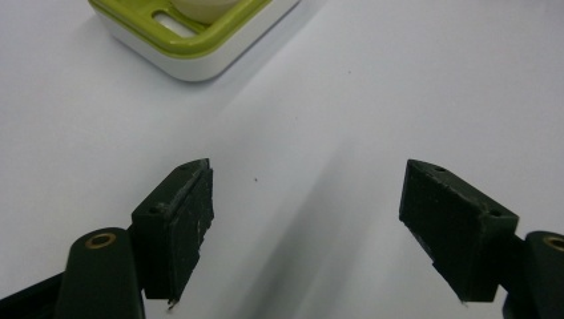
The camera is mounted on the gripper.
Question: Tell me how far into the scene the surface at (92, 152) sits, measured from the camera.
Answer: approx. 6.3 in

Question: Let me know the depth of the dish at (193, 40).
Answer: approx. 5.9 in

